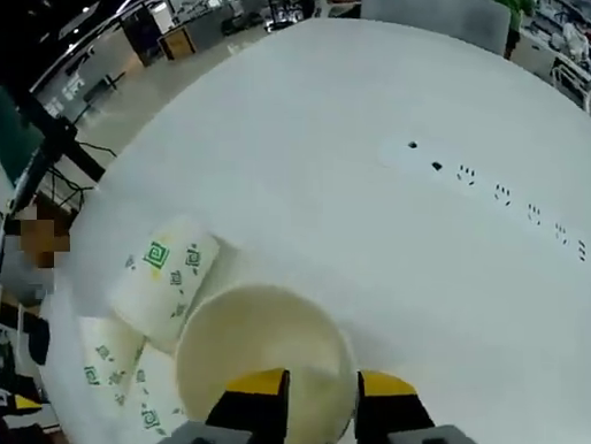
more remote of pixel (330, 165) and pixel (201, 269)	pixel (330, 165)
pixel (212, 184) camera distance (meters)	0.247
relative depth pixel (383, 96) wrt pixel (230, 231) (meters)	0.063
pixel (201, 269) distance from pixel (383, 96) (meters)	0.290
distance camera to pixel (202, 243) (meters)	0.164
Distance (pixel (330, 165), pixel (212, 184)) (meters)	0.124
